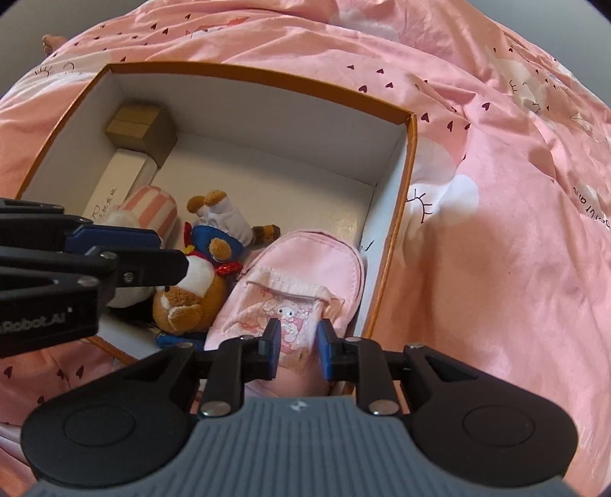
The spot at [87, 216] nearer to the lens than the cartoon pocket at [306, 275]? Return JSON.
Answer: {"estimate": false}
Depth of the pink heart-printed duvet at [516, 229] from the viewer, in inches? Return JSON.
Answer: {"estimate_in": 8}
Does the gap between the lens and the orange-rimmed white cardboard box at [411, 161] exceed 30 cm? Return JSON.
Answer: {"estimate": false}
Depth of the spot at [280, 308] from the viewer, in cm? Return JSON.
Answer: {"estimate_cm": 18}
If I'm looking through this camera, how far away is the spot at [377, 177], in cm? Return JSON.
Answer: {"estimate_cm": 26}
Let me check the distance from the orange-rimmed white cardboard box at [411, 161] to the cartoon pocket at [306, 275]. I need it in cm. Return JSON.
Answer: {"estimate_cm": 10}
